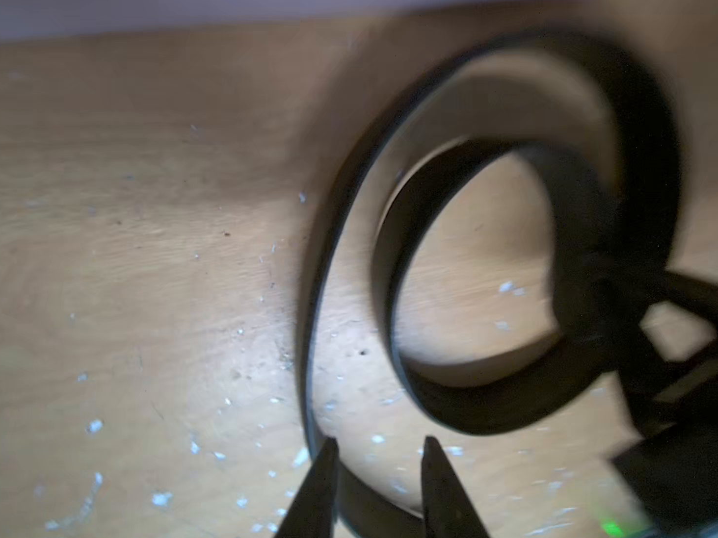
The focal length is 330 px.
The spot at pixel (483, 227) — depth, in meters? 0.178
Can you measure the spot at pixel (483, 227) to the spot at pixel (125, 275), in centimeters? 17.1
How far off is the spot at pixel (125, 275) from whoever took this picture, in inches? 5.5
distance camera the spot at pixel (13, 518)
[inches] 6.4
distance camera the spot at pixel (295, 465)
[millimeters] 81
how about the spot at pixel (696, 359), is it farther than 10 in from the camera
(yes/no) No.
